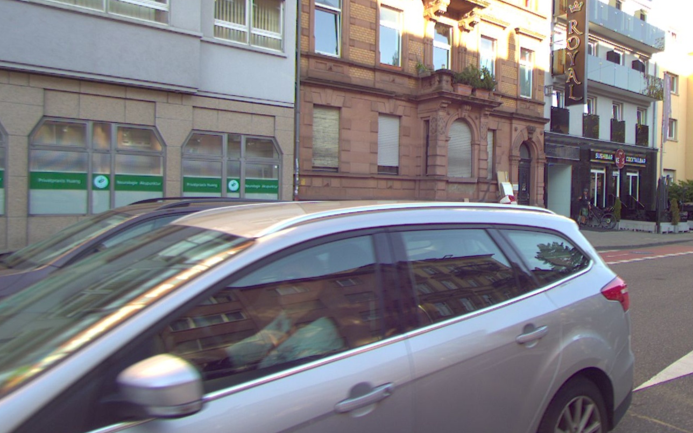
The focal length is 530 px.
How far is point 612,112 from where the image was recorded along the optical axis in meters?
27.2

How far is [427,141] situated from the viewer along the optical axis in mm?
19689

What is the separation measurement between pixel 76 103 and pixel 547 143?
18938mm

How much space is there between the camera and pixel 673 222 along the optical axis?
22645 mm

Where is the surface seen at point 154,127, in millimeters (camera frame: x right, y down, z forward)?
(-5042, -2299, 14740)

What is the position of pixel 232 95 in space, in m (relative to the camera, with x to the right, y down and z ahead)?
(-3.23, -3.37, 15.73)

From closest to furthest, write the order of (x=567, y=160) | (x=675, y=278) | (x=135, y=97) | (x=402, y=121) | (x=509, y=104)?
(x=675, y=278), (x=135, y=97), (x=402, y=121), (x=509, y=104), (x=567, y=160)

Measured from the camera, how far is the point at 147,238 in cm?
235

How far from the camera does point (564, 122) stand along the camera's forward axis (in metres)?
24.8

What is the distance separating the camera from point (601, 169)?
88.4 ft

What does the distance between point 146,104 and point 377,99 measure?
7628 mm

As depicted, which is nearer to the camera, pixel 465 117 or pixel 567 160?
pixel 465 117

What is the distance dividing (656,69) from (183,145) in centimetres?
2745

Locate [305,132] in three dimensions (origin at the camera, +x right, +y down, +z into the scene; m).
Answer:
(-1.28, -2.59, 17.24)

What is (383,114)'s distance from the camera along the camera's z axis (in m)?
19.1

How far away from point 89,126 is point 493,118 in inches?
590

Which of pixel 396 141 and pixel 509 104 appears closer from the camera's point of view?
pixel 396 141

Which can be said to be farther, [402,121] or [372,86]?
[402,121]

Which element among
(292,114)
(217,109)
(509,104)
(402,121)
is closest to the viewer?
(217,109)

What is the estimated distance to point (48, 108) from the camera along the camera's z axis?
13.4 meters

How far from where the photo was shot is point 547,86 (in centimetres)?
2398

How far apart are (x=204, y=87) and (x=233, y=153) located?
7.01 feet

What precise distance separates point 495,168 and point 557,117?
491cm
